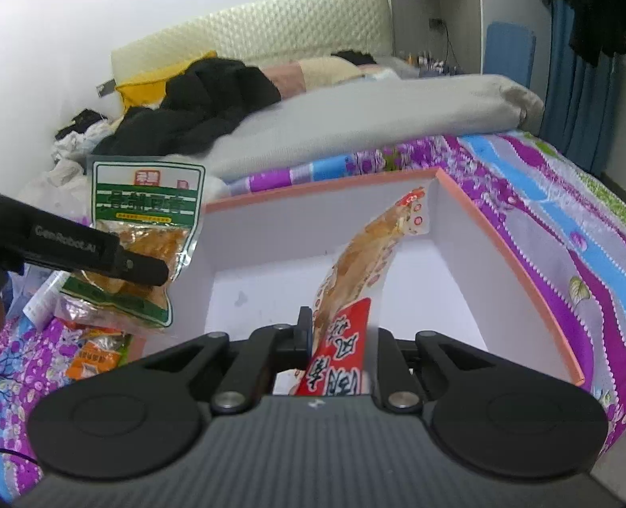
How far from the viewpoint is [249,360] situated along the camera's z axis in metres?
0.076

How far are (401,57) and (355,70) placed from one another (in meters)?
0.949

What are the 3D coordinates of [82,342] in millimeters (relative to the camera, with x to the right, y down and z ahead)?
(-371, 146, 355)

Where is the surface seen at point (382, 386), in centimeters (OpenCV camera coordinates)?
(1.6, 3.0, 6.1)

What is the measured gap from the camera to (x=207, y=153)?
2.173 feet

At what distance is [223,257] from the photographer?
0.415 metres

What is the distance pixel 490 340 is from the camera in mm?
269

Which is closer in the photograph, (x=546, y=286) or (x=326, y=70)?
(x=546, y=286)

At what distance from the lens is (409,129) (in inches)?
23.61

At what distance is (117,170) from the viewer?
192 mm

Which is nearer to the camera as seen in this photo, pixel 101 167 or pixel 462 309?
pixel 101 167

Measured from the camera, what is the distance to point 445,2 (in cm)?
127.5

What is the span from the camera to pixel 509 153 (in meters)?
0.581

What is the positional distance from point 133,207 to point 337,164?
387 millimetres

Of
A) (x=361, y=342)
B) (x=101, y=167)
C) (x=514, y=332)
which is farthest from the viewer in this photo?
(x=514, y=332)

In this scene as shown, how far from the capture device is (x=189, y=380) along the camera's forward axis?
6.2 cm

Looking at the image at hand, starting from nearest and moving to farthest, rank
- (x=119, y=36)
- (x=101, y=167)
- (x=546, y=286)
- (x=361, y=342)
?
(x=361, y=342)
(x=101, y=167)
(x=546, y=286)
(x=119, y=36)

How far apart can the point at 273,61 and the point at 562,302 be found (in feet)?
5.996

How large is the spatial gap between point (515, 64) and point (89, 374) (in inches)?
76.97

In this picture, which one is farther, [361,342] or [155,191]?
[155,191]

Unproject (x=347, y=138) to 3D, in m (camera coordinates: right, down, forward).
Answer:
(0.071, -0.239, 0.579)

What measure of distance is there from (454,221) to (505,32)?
5.212 ft

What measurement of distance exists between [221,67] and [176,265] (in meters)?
0.822
